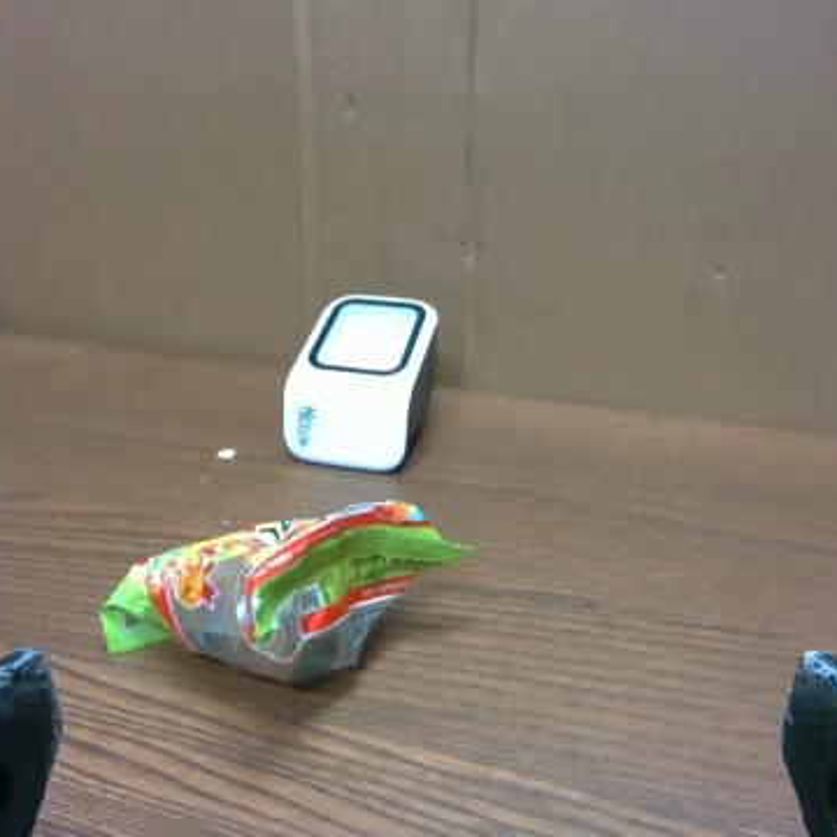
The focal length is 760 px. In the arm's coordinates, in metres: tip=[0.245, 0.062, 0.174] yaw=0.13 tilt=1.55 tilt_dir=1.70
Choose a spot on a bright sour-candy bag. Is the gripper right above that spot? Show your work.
Bright sour-candy bag: at (270, 594)
Going straight down, the gripper lands: below the picture
Error right in the picture ≈ -0.059 m
Error up in the picture ≈ 0.170 m
Picture right, in the arm's axes = (cos(yaw), sin(yaw)) = (cos(0.13), sin(0.13)) = (0.992, 0.130)
Picture up, in the arm's axes = (-sin(yaw), cos(yaw)) = (-0.130, 0.992)
Move = error right × picture right + error up × picture up = -0.059 × (0.992, 0.130) + 0.170 × (-0.130, 0.992) = (-0.081, 0.161) m
Target = tip + move = (0.245, 0.062) + (-0.081, 0.161) = (0.164, 0.223) m
Length of the move = √((-0.081)² + 0.161²) = 0.180 m
Lined up (within 0.02 m)? 0.180 ≥ 0.02, so no
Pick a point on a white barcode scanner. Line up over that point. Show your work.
White barcode scanner: at (359, 387)
Going straight down, the gripper lands: below the picture
Error right in the picture ≈ -0.042 m
Error up in the picture ≈ 0.394 m
Picture right, in the arm's axes = (cos(yaw), sin(yaw)) = (cos(0.13), sin(0.13)) = (0.992, 0.130)
Picture up, in the arm's axes = (-sin(yaw), cos(yaw)) = (-0.130, 0.992)
Move = error right × picture right + error up × picture up = -0.042 × (0.992, 0.130) + 0.394 × (-0.130, 0.992) = (-0.093, 0.385) m
Target = tip + move = (0.245, 0.062) + (-0.093, 0.385) = (0.152, 0.447) m
Length of the move = √((-0.093)² + 0.385²) = 0.396 m
Lined up before moving (within 0.02 m)? 0.396 ≥ 0.02, so no
